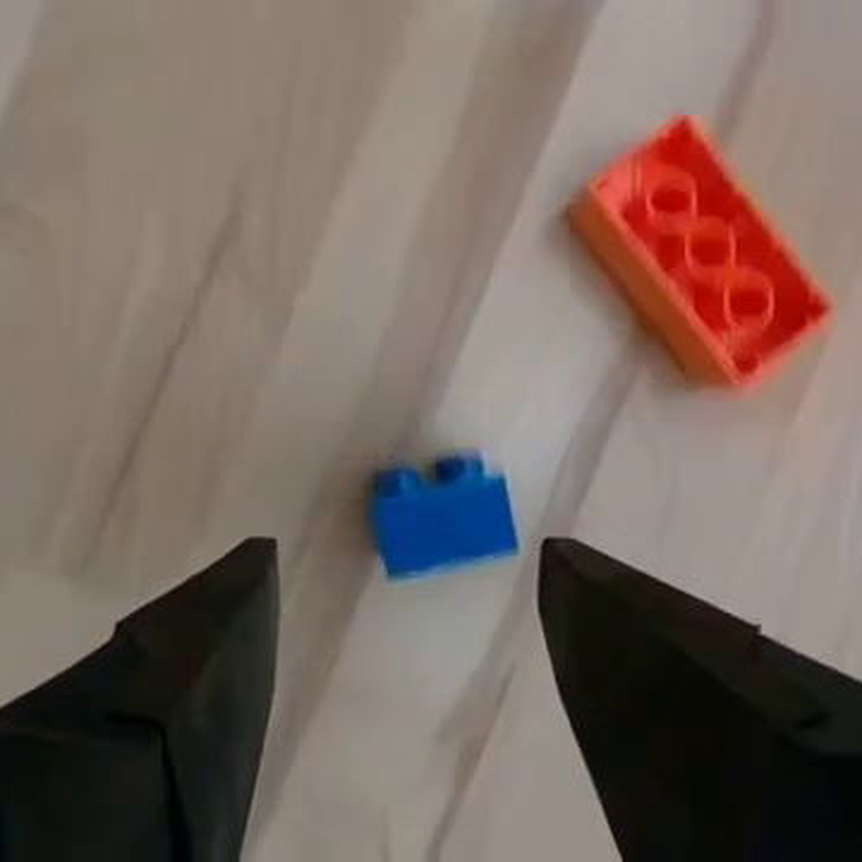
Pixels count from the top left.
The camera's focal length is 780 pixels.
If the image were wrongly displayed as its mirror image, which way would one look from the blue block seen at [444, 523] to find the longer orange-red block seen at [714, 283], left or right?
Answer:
Left.
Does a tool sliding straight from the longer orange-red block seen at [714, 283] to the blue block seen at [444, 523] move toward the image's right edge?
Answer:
No.
